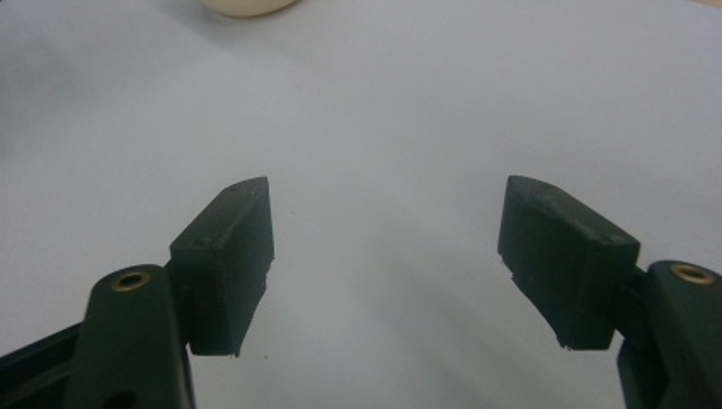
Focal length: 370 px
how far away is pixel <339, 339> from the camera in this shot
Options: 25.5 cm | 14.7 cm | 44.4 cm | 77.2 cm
14.7 cm
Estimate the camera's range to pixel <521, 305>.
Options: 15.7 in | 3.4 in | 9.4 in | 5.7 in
5.7 in
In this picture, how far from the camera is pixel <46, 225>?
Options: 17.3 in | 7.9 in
7.9 in
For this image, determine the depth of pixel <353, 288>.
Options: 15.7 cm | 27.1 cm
15.7 cm
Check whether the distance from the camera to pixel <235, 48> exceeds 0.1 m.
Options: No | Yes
Yes
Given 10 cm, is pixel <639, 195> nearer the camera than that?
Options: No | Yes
No
